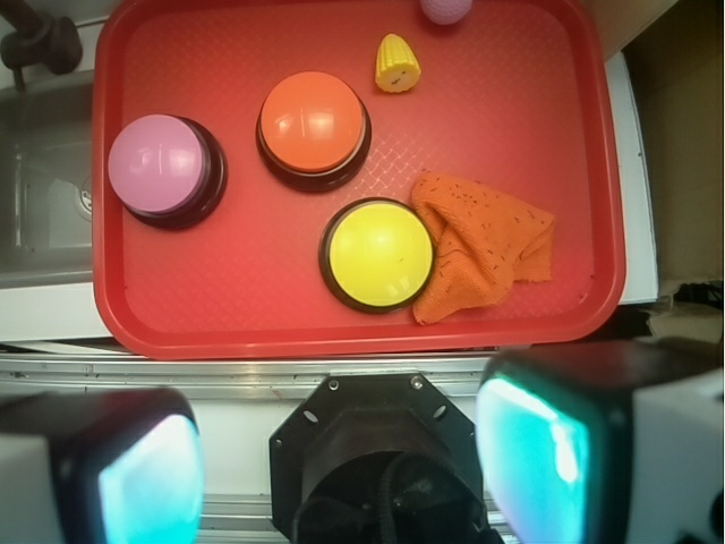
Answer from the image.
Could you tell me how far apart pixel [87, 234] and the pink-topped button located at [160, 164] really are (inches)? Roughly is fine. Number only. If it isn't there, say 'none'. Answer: 4
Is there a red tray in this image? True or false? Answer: true
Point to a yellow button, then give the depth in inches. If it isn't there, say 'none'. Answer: [380, 255], 10 inches
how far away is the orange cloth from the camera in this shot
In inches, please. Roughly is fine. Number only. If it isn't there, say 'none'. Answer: 10
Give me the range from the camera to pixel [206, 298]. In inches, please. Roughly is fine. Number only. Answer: 11
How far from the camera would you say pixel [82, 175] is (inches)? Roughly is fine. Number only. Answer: 11
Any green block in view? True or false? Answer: false
